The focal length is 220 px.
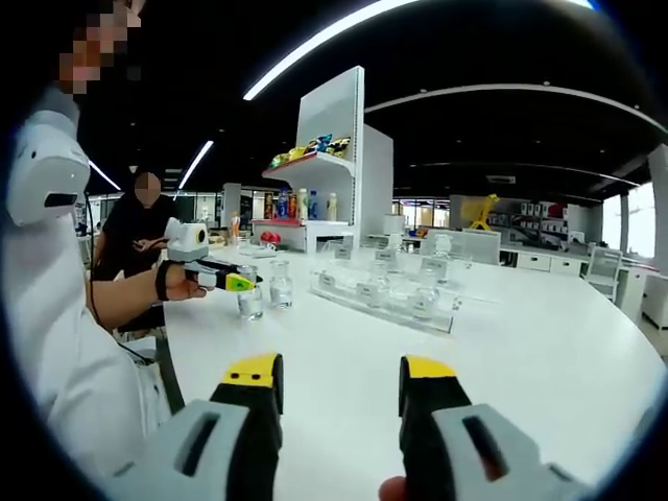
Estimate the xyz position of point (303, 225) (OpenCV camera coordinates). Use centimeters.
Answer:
(-20.5, -13.2, 109.8)

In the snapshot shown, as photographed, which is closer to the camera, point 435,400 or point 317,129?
point 435,400

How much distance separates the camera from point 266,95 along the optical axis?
2.530 meters

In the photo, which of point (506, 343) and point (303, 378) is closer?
point (303, 378)

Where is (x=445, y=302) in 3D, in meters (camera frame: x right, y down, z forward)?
(0.172, 0.085, 0.339)

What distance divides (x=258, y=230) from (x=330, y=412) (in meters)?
1.472

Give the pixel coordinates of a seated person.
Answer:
[141,235]

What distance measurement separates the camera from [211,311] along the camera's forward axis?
36.0cm

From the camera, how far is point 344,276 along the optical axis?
19.15 inches

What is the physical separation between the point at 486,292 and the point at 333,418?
548 millimetres

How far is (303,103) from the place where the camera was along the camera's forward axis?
1.636 metres

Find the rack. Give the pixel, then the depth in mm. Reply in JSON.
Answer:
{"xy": [382, 302], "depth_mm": 407}

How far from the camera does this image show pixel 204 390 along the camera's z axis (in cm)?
16.2

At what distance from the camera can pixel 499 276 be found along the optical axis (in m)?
0.713

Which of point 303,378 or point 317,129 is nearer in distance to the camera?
point 303,378

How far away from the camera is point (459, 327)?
0.338 m

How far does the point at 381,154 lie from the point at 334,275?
3430mm

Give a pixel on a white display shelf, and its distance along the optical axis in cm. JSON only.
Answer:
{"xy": [334, 173], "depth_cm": 134.7}

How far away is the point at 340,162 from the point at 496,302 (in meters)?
1.068

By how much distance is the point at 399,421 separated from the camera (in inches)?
6.00
